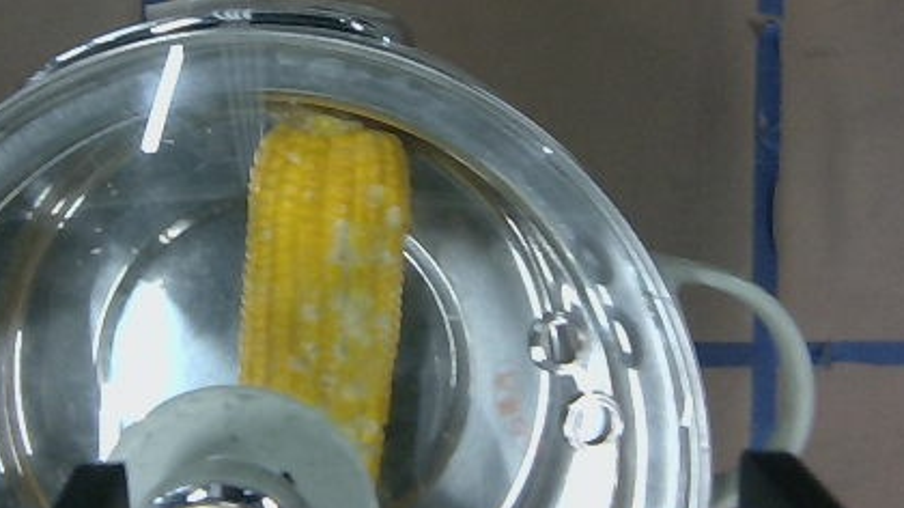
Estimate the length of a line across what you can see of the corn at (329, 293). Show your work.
Physical size ≈ 4.8 cm
Edges: (243, 286), (398, 299)
Size in the image = sqrt((398 - 243)^2 + (299 - 286)^2) = 156 px
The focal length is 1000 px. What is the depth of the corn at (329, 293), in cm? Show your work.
Distance = focal length * physical size / size in the image = 1000 * 4.8 / 156 = 30.8 cm
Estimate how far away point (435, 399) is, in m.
0.356
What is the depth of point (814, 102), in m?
0.390
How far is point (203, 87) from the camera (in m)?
0.272
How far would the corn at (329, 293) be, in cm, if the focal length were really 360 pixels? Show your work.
Distance = focal length * physical size / size in the image = 360 * 4.8 / 156 = 11.1 cm
